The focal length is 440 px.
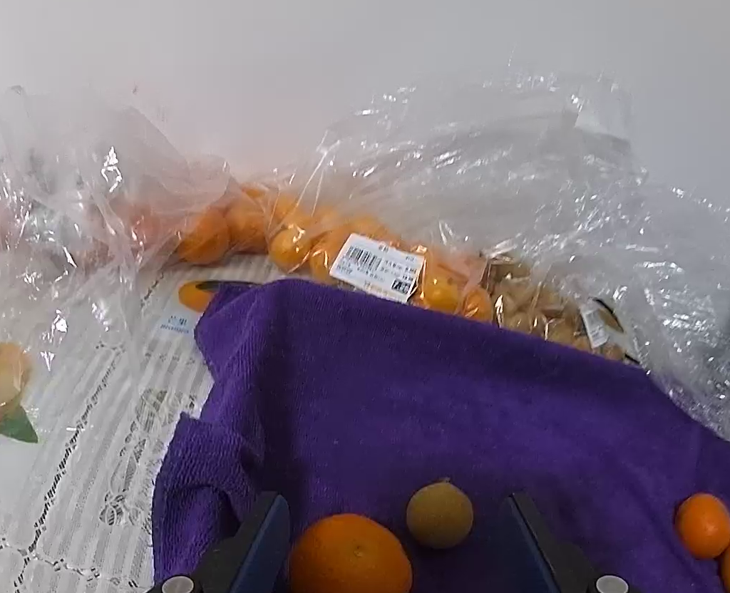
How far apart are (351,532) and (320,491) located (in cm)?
4.4

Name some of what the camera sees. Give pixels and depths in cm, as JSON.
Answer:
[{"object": "purple towel", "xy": [444, 393], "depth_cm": 23.7}, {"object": "orange", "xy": [349, 571], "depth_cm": 11.1}, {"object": "small greenish-brown fruit", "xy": [439, 516], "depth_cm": 14.5}]

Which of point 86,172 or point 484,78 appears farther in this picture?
point 484,78

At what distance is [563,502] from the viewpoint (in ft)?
0.619

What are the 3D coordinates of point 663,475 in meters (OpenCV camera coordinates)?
(0.196, 0.108, 0.220)

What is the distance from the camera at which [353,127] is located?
33.5 centimetres

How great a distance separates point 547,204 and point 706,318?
0.165 meters

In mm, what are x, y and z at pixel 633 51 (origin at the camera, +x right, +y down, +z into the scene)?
(231, -241, 301)

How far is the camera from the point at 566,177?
0.336m

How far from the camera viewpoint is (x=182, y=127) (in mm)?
346

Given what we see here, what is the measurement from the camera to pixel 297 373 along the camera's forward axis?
0.691 ft

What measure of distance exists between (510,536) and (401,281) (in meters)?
0.221

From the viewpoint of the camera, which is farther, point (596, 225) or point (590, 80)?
point (596, 225)

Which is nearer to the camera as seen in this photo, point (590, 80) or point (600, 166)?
point (590, 80)

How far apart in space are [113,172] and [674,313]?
0.390 m

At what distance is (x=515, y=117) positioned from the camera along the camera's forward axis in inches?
13.10

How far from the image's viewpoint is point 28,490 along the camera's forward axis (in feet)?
0.412

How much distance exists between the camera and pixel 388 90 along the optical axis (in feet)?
1.091
